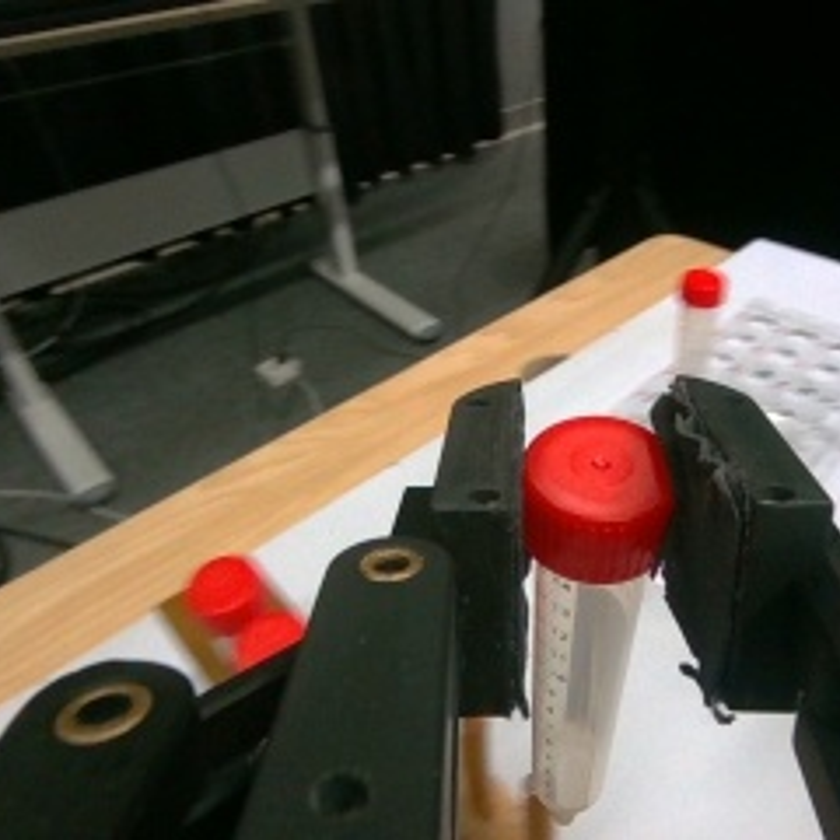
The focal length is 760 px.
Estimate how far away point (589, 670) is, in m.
0.104
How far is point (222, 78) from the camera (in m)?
1.868
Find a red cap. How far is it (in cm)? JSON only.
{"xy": [600, 495], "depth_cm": 8.4}
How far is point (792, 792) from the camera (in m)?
0.288
